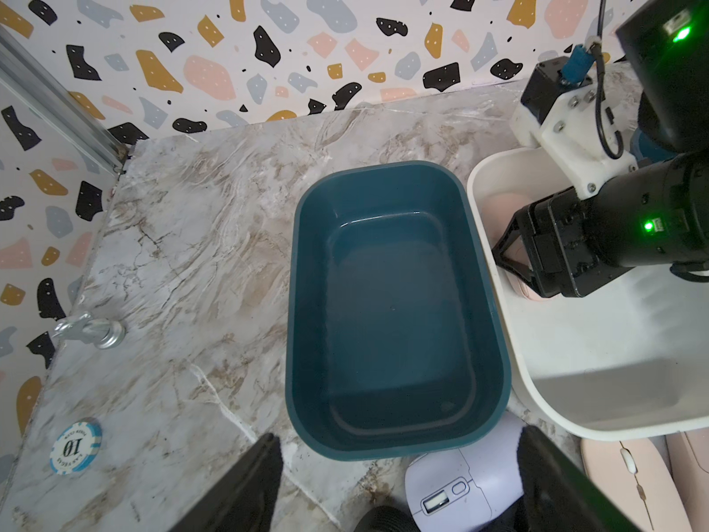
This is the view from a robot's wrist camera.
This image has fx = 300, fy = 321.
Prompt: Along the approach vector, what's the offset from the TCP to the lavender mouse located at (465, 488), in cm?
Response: The forward offset of the lavender mouse located at (465, 488) from the gripper's fingertips along the gripper's pointing direction is 6.1 cm.

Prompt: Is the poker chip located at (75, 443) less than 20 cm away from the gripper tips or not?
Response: no

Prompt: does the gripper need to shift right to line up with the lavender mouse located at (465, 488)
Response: yes

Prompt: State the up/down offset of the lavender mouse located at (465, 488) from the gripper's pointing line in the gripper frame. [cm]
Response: In the gripper frame, the lavender mouse located at (465, 488)'s up/down displacement from the approach line is 12.9 cm down.

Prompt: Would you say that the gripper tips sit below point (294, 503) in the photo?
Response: No.

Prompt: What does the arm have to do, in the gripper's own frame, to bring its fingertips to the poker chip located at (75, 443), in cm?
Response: The TCP reaches the poker chip located at (75, 443) after a tool-frame translation of 29.1 cm left, 16.2 cm down and 11.6 cm forward.

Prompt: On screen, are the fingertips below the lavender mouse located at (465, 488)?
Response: No.

